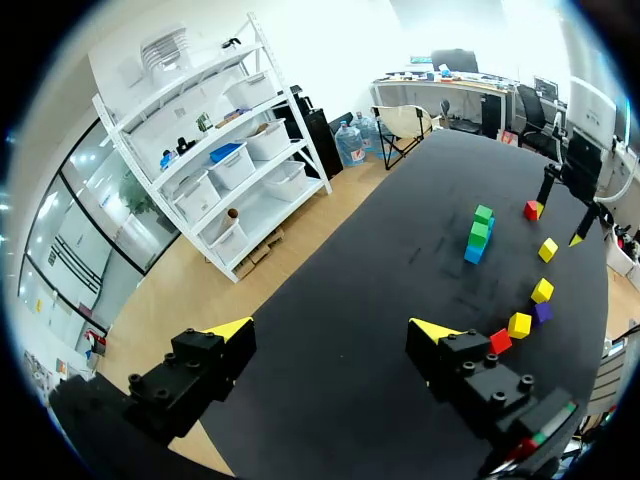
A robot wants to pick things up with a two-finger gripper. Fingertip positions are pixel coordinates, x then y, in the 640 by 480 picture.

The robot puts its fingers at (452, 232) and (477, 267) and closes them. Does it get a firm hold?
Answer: No

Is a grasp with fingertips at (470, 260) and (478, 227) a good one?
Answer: Yes

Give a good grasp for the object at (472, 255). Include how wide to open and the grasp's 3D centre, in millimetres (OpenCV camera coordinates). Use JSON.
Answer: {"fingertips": [[463, 238], [489, 248]], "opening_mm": 53, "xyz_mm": [257, -1, 305]}

